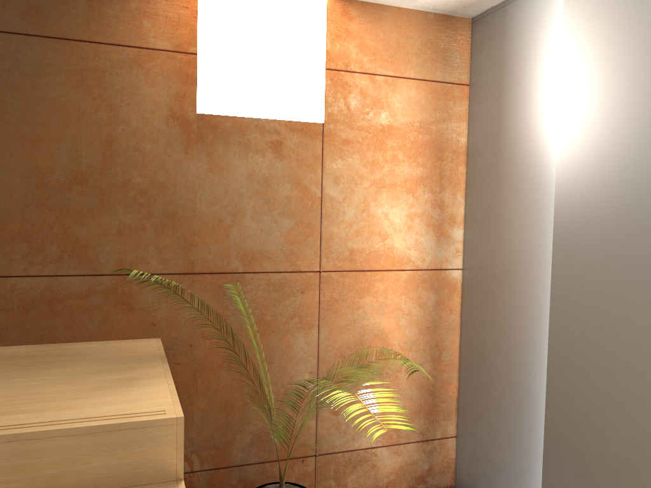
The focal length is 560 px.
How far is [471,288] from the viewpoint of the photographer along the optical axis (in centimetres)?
293

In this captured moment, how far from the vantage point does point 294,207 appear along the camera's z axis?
2.68 metres

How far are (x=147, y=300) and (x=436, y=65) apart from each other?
1827 millimetres

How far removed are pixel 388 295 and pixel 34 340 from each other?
1622mm

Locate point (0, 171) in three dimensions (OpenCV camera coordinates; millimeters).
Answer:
(-1299, -288, 2251)

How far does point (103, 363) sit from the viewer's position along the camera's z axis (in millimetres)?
2081

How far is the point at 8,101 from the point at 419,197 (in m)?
1.90

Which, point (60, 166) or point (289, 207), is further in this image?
point (289, 207)

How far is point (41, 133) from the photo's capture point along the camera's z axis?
7.52ft

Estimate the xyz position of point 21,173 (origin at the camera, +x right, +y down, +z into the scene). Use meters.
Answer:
(-1.23, -0.29, 2.28)

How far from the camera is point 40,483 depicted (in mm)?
1450

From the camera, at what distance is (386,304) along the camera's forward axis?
288 cm

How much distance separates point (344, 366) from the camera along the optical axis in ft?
9.24

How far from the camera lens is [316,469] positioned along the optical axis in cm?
280

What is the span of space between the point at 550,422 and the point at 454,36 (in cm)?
192

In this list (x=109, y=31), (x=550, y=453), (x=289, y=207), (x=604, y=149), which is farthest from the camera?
(x=289, y=207)

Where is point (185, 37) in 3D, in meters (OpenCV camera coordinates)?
(-0.61, -0.90, 2.46)

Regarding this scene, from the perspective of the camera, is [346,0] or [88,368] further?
[346,0]

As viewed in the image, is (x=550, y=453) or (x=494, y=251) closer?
(x=550, y=453)

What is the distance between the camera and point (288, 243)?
8.79ft

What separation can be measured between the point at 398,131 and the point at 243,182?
84 cm

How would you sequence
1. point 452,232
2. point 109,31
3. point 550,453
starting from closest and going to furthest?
point 550,453, point 109,31, point 452,232

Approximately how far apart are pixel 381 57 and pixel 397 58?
3.5 inches
